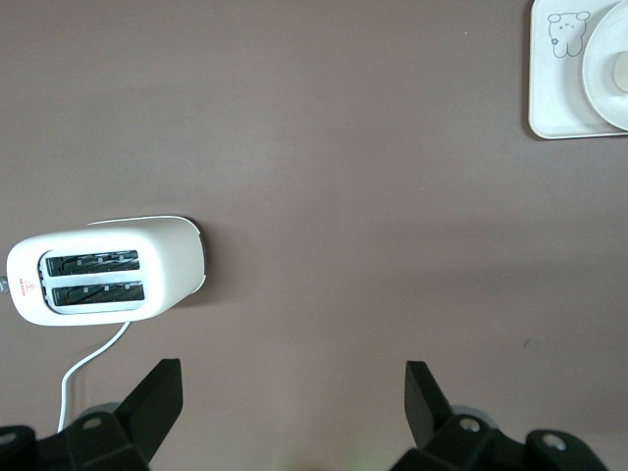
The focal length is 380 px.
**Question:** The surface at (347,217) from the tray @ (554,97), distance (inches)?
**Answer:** I get 14.4in.

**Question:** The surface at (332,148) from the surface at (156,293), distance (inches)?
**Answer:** I get 13.4in.

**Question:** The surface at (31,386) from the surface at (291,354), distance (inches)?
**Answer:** I get 19.4in.

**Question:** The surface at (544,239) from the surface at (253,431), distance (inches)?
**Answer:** I get 23.7in.

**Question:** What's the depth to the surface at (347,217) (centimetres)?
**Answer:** I'd say 62.6cm.

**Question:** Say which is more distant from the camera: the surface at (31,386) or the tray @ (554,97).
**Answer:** The more distant is the surface at (31,386).

